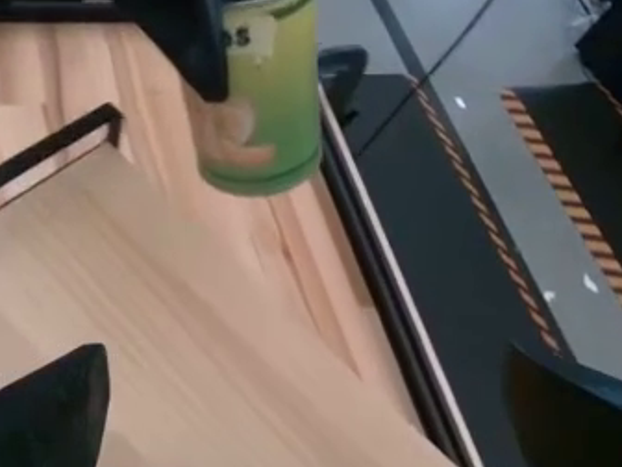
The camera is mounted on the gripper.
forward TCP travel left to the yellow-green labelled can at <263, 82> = 6.7 in.
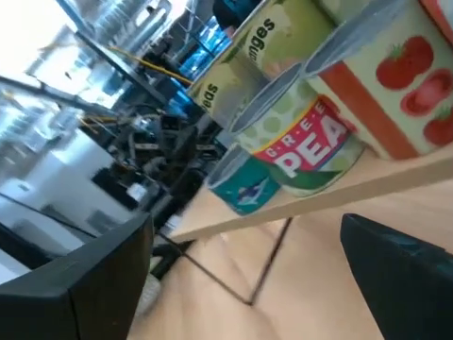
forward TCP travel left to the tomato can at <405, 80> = 1.0 in.
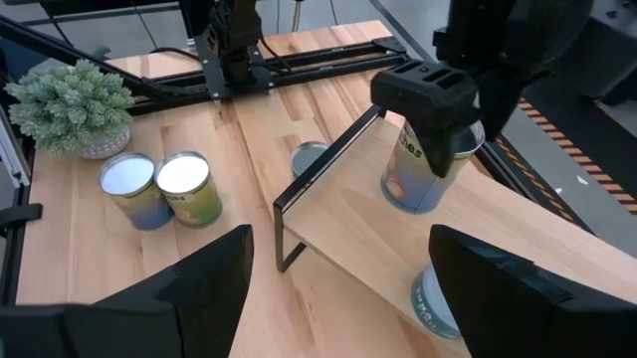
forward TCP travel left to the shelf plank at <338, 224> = 7.7 in.
